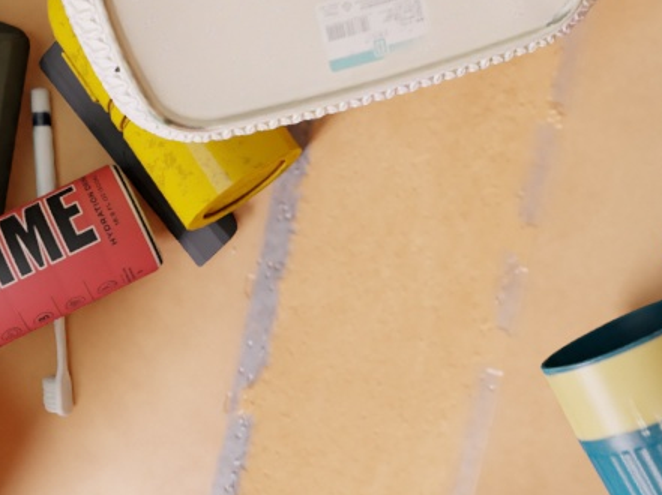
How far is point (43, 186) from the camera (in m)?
0.772
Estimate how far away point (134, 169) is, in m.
0.734
